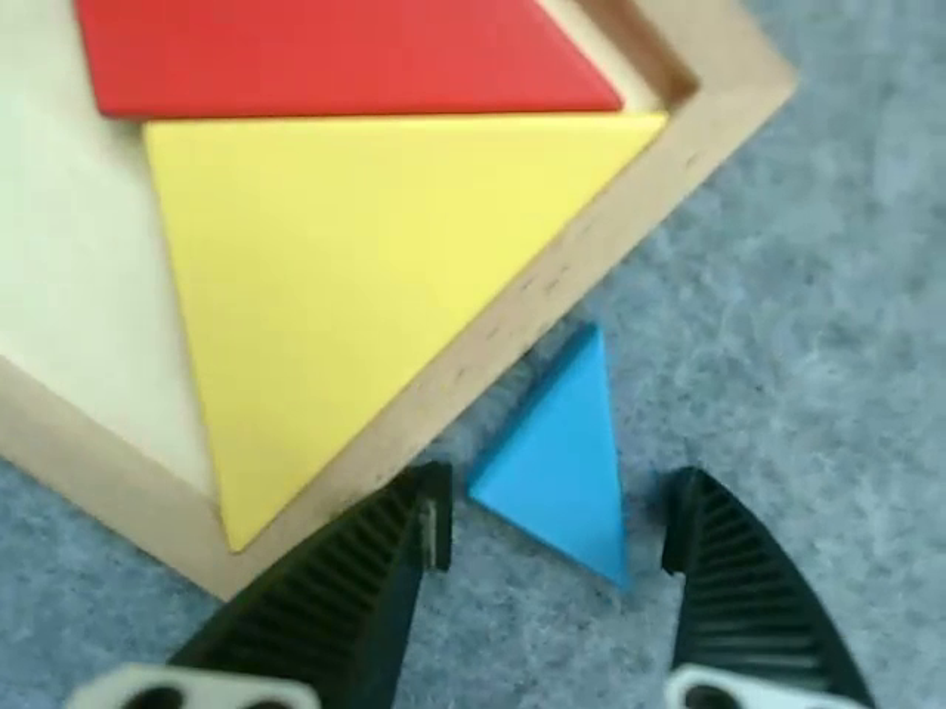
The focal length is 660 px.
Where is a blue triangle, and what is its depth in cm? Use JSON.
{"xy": [562, 451], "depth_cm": 10.4}
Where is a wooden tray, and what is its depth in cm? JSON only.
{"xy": [708, 117], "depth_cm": 8.5}
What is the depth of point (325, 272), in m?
0.092
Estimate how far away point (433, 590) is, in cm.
12.4
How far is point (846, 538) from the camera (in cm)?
11.8
